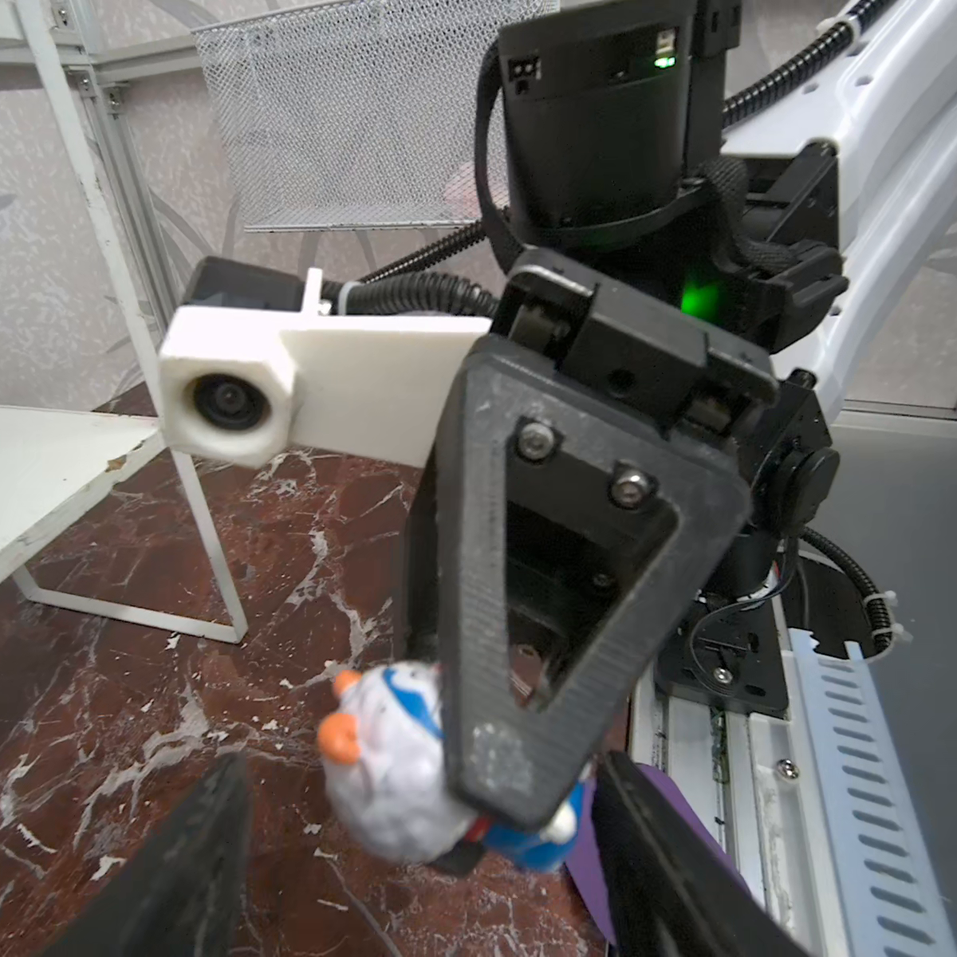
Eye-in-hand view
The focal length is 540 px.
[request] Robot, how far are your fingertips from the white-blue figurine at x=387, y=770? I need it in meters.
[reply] 0.016
